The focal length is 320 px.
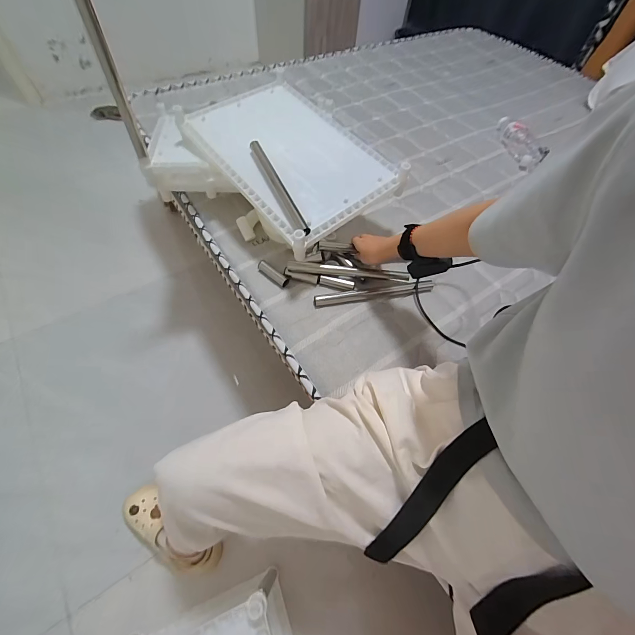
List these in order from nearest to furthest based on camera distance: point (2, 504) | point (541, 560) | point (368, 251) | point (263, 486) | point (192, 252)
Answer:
point (541, 560) < point (263, 486) < point (368, 251) < point (2, 504) < point (192, 252)

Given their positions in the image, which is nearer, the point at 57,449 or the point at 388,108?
the point at 57,449

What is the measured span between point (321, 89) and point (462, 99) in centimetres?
54.6

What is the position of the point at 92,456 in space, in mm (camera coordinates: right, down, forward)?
(-605, 374, 851)

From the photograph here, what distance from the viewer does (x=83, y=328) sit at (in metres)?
1.019

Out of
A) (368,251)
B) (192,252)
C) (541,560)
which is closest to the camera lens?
(541,560)

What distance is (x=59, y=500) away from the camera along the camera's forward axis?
79.0 centimetres

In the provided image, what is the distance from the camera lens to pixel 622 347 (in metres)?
0.175

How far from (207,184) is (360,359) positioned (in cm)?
50.1

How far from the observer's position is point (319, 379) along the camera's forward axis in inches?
22.26

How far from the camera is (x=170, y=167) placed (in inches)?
26.10

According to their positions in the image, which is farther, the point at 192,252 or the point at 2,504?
the point at 192,252

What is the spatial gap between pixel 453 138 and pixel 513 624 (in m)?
1.168

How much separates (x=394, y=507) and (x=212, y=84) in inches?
53.63

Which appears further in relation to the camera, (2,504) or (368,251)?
(2,504)

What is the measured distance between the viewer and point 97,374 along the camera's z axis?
3.099 feet

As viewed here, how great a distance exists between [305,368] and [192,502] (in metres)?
0.262

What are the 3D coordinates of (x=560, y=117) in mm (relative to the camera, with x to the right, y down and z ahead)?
(921, -759, 1198)

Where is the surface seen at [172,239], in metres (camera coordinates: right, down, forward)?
(-0.574, -0.310, 1.249)

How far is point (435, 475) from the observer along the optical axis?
1.200 feet

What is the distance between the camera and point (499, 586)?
0.326 meters

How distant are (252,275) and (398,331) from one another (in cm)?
32.5

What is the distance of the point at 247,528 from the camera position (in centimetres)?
44.4
